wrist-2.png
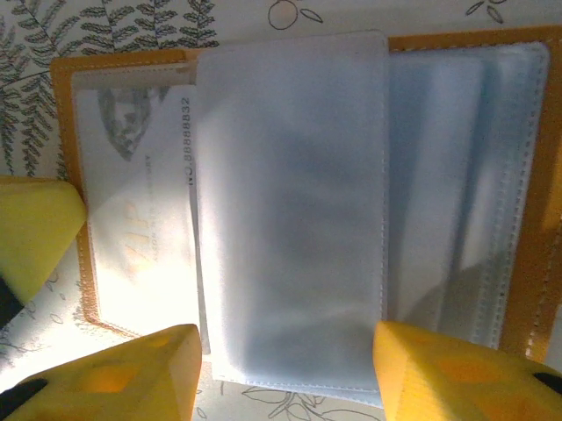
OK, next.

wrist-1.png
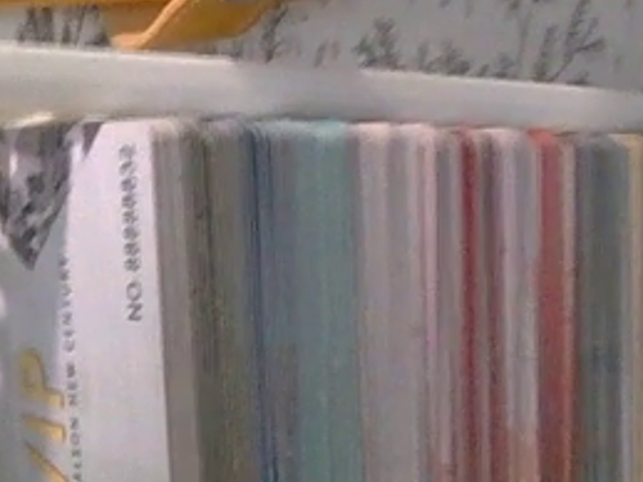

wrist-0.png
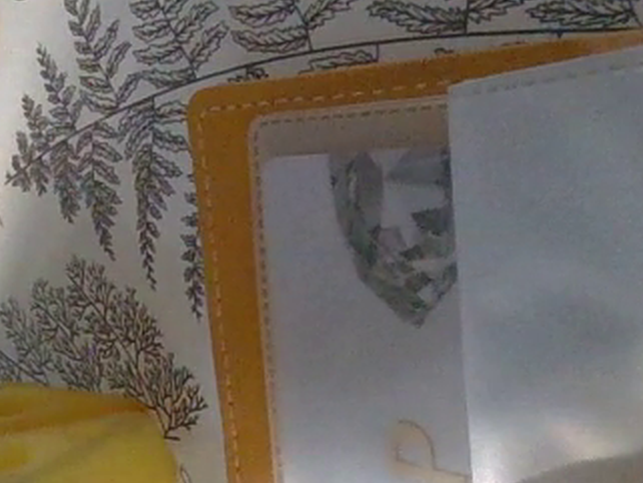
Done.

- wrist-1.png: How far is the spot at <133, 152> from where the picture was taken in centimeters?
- Approximately 13.3 cm
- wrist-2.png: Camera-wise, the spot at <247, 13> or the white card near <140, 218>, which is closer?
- The spot at <247, 13>
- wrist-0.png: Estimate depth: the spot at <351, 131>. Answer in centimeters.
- Approximately 10.5 cm
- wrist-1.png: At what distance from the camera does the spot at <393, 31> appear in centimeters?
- Approximately 23.0 cm
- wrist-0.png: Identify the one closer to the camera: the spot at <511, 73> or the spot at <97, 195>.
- The spot at <511, 73>
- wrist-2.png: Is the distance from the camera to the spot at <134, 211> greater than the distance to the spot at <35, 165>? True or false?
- False
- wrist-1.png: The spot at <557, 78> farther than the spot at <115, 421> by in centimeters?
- Approximately 12.5 cm
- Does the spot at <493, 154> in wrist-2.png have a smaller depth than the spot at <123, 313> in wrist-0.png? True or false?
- True
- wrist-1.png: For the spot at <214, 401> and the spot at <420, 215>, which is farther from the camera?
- The spot at <420, 215>
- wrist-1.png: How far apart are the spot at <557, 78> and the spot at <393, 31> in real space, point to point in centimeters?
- Approximately 5.9 cm
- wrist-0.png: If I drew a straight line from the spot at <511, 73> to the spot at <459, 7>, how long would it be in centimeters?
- Approximately 2.1 cm
